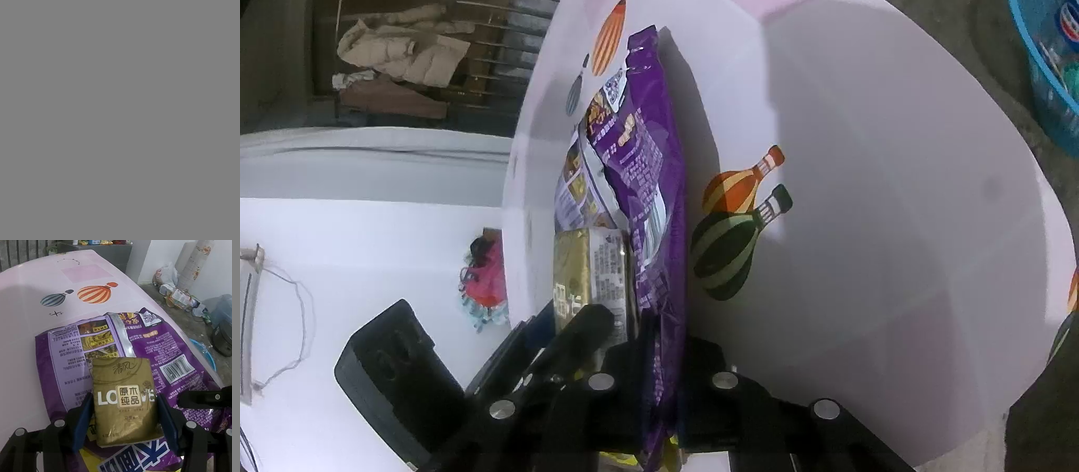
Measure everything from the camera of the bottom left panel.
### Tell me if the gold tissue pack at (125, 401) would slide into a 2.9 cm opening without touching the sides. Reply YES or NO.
NO

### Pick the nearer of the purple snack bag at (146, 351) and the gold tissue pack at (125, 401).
The gold tissue pack sits closer.

